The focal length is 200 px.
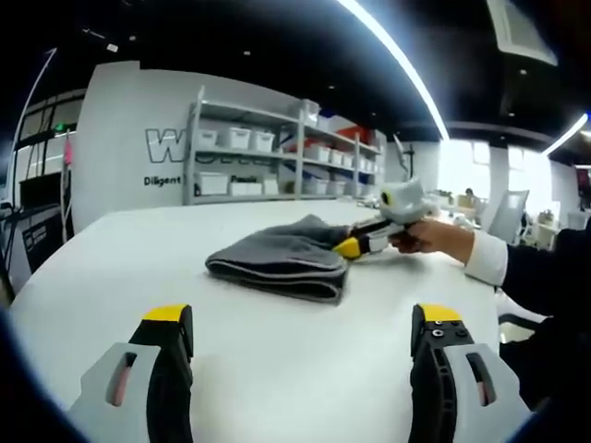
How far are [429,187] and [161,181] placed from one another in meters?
6.435

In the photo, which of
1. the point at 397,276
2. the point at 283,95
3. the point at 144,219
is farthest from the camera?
the point at 283,95

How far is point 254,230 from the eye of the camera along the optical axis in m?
0.507

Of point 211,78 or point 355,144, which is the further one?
point 355,144

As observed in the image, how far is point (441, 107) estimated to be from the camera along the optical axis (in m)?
2.981

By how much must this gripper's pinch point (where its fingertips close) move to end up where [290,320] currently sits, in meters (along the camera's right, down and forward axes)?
(-0.005, 0.045, 0.046)

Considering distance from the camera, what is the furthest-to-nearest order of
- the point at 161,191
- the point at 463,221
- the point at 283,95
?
the point at 283,95 > the point at 161,191 > the point at 463,221

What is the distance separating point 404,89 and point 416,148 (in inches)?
115.13

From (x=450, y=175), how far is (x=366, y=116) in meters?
2.999

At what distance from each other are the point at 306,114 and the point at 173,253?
3.048 meters

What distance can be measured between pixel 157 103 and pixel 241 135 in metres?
1.416

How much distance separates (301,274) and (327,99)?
4.295 m

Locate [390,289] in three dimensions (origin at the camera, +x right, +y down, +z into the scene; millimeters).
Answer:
(121, 90, 227)

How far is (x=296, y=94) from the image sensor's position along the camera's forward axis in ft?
10.483

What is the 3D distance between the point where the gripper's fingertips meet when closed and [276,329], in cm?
5.9

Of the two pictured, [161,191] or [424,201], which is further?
[161,191]

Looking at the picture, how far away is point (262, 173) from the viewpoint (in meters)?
3.160

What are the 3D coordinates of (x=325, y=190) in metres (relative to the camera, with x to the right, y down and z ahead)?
(0.485, -0.553, 3.493)

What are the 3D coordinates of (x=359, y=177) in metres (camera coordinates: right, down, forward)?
(1.582, -1.128, 4.824)

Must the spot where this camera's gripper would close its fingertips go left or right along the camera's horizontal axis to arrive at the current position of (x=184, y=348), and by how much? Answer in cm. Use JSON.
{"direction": "left", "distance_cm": 5.3}

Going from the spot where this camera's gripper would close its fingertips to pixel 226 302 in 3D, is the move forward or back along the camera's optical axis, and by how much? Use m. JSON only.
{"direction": "forward", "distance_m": 0.065}

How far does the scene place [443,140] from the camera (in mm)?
4318

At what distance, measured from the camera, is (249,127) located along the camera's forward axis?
2.769 metres

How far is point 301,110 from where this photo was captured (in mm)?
2593

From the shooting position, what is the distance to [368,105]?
12.222ft

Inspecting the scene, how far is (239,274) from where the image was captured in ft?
0.766

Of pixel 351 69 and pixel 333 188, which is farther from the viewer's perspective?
pixel 333 188
